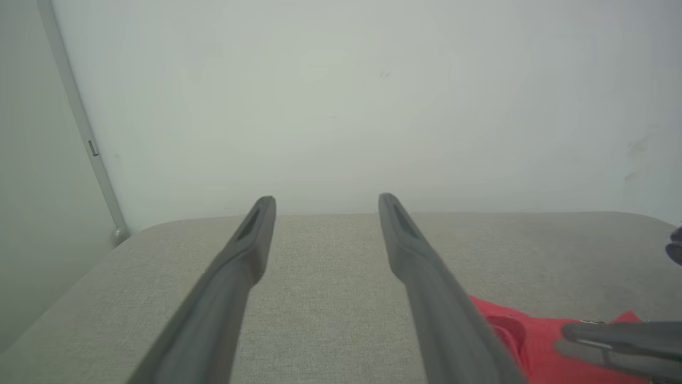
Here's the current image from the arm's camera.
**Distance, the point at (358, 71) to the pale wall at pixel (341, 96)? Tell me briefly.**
Best guess: 0.063 meters.

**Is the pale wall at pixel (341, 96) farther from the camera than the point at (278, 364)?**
yes

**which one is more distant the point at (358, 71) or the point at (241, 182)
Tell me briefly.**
I think the point at (241, 182).

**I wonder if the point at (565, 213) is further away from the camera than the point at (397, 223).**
yes

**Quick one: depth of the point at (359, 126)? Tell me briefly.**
Roughly 0.605 meters from the viewpoint.

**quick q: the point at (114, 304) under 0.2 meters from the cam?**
no

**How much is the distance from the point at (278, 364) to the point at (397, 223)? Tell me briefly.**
0.230 meters or so.

